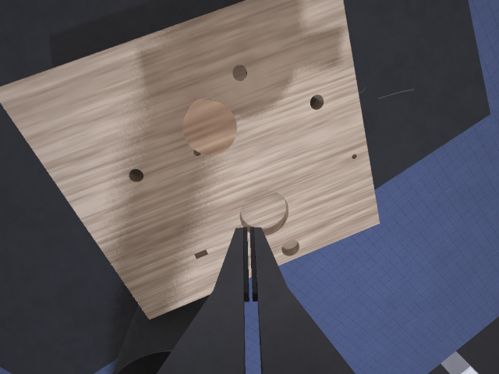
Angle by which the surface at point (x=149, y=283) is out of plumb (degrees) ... 90
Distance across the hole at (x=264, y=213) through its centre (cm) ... 4
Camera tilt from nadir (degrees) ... 22
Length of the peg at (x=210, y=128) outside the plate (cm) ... 6
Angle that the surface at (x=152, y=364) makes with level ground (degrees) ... 85
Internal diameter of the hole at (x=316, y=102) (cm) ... 1
